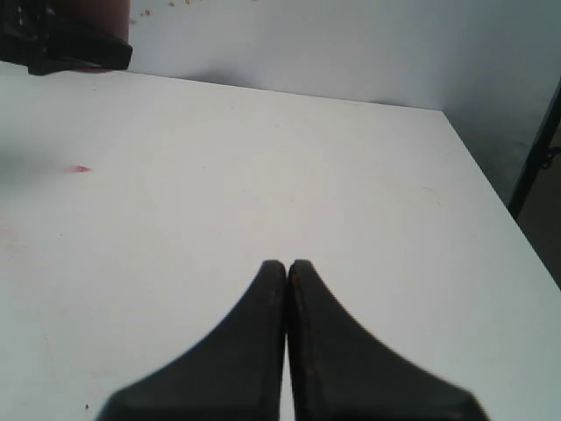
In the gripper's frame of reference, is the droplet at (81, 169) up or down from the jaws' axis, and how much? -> 6.4 centimeters down
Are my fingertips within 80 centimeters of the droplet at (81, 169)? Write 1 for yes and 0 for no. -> 1
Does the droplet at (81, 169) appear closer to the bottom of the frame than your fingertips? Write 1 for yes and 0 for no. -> 0
